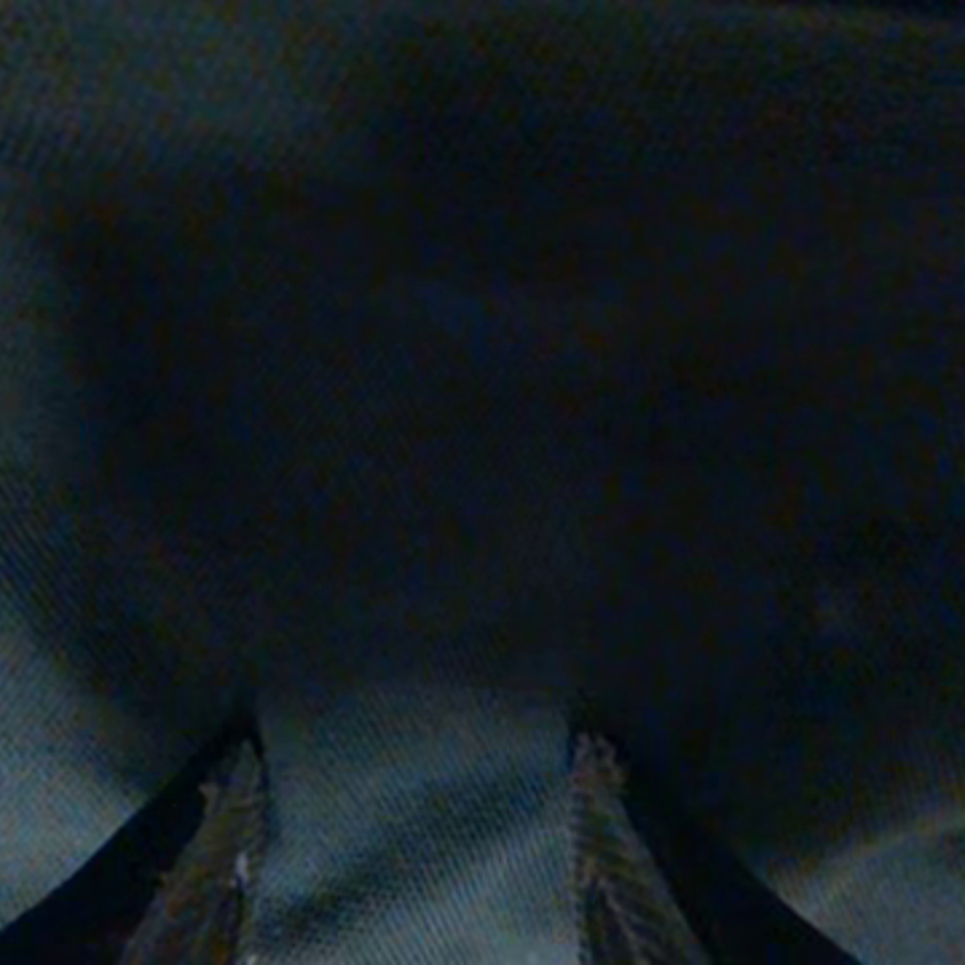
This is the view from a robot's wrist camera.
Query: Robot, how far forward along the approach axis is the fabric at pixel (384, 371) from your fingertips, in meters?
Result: Something like 0.013 meters.
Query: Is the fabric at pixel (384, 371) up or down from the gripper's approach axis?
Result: Move up.
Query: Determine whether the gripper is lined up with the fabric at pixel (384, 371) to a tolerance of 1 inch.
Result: no
